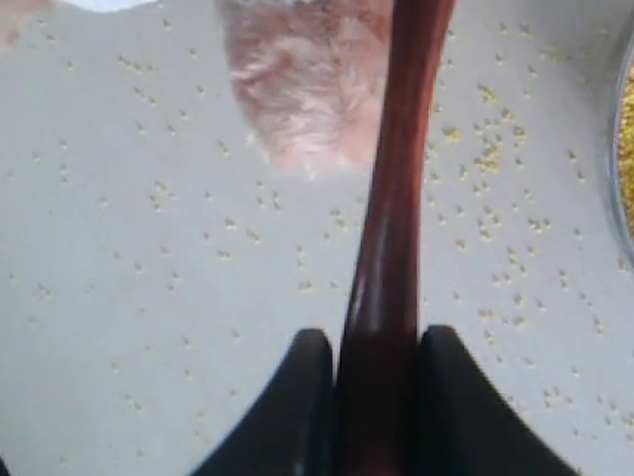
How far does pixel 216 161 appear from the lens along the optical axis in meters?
0.26

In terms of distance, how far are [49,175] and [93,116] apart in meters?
0.03

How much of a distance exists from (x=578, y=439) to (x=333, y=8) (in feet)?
0.58

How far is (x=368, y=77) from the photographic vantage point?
0.508 ft

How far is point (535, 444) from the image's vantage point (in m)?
0.08

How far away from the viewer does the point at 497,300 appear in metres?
0.25

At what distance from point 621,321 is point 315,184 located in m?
0.11

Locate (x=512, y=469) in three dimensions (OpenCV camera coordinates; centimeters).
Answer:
(2.1, 2.4, 7.8)

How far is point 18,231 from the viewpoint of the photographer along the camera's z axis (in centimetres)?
28.0

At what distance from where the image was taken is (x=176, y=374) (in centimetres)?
27.6

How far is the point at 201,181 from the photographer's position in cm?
26.4

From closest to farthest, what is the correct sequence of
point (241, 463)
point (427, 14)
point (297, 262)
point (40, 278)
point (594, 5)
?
point (241, 463) → point (427, 14) → point (594, 5) → point (297, 262) → point (40, 278)

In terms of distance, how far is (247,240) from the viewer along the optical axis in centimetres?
26.4

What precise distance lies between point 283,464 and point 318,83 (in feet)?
0.31

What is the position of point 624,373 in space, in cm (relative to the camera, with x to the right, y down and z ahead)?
(10.4, 4.6, 24.4)

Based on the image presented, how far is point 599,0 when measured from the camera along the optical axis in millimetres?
226

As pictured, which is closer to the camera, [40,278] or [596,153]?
[596,153]

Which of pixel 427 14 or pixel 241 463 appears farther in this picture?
pixel 427 14

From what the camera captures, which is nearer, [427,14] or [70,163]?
[427,14]

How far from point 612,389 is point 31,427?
212 mm

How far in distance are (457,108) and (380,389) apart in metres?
0.16

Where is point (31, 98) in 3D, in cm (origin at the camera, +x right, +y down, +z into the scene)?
(-10.3, -5.1, 27.2)

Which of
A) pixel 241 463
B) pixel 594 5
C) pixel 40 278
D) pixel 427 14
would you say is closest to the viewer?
pixel 241 463
